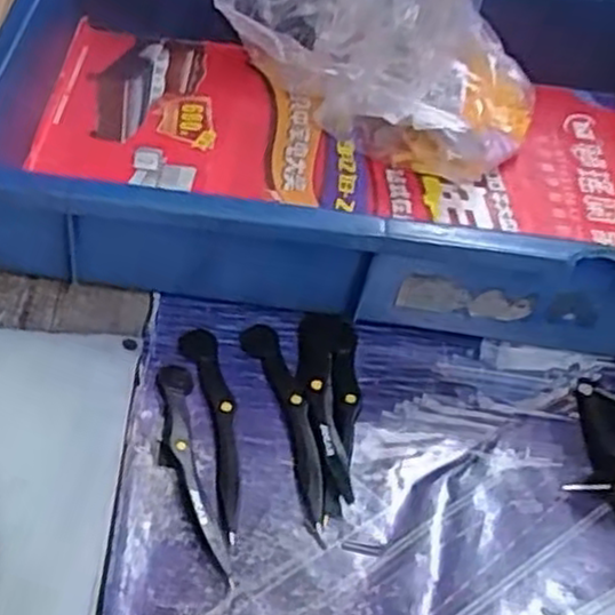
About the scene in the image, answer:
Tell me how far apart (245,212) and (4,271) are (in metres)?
0.147

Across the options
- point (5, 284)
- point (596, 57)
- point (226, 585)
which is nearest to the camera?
point (226, 585)

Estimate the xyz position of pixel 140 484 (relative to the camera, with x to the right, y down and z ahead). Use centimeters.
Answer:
(-7.5, 7.9, 36.6)

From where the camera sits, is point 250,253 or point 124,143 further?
point 124,143

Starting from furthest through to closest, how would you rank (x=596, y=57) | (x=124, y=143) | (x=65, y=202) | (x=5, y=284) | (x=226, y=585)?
(x=596, y=57)
(x=124, y=143)
(x=5, y=284)
(x=65, y=202)
(x=226, y=585)

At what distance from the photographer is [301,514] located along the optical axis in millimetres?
375

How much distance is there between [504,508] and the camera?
0.397 m

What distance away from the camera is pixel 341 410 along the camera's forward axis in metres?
0.415

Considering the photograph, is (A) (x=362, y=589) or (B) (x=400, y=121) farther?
(B) (x=400, y=121)

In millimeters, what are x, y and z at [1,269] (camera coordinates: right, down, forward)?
(-165, -21, 438)

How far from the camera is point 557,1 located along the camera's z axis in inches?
23.91

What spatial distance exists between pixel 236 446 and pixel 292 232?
0.104 metres

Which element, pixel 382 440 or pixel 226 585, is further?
pixel 382 440

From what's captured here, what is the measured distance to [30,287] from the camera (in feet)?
1.436

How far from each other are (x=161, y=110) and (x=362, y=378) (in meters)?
0.241

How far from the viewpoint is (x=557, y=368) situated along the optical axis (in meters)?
0.459

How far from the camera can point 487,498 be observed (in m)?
0.398

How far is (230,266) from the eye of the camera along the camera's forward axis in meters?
0.420

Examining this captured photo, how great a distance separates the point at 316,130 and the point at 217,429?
0.799 ft

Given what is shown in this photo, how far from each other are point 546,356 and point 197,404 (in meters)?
0.189

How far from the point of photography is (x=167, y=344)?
426 millimetres

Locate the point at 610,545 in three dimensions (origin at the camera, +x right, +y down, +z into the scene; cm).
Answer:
(13.4, 10.7, 39.3)

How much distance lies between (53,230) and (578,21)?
0.404 metres
